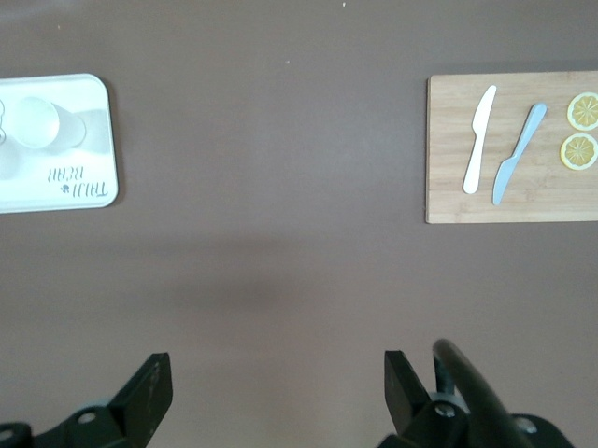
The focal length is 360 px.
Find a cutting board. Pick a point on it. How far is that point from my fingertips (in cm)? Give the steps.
Where the fingertips would meet: pixel (277, 357), depth: about 16.4 cm
Cutting board: pixel (545, 190), depth: about 59.0 cm
Forward = object depth - fingertip depth = 59.0 - 16.4 = 42.6 cm
Right of the fingertips: about 41.3 cm
Down from the fingertips: about -11.7 cm
Total distance = sqrt(forward^2 + right^2 + down^2) = sqrt(42.6^2 + 41.3^2 + (-11.7)^2) = 60.5 cm
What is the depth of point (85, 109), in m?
0.605
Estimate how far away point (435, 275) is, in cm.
62.2
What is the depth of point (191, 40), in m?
0.592
